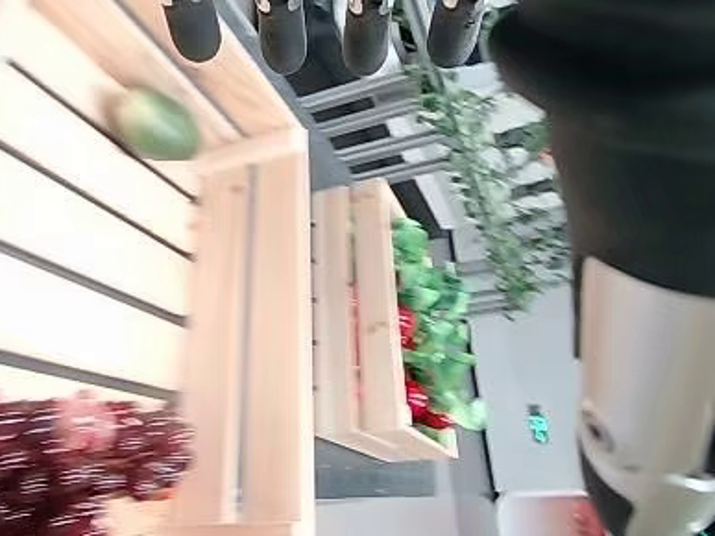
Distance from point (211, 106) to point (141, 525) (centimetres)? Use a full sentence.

Between point (141, 525) and point (211, 106), the distance is 40.9 cm.

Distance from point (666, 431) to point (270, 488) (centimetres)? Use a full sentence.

Between point (270, 488) and point (666, 431), the distance is 45.6 cm.

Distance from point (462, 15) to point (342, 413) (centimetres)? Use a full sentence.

Between point (342, 413) and point (462, 15), the distance is 76.2 cm.

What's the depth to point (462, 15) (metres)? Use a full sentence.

The camera sees point (462, 15) at a depth of 0.160 m.

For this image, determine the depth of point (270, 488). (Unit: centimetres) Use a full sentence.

The distance between the lens and point (270, 488) is 50.9 cm.

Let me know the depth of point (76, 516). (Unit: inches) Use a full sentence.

The camera is separated from point (76, 516) by 13.9 in.

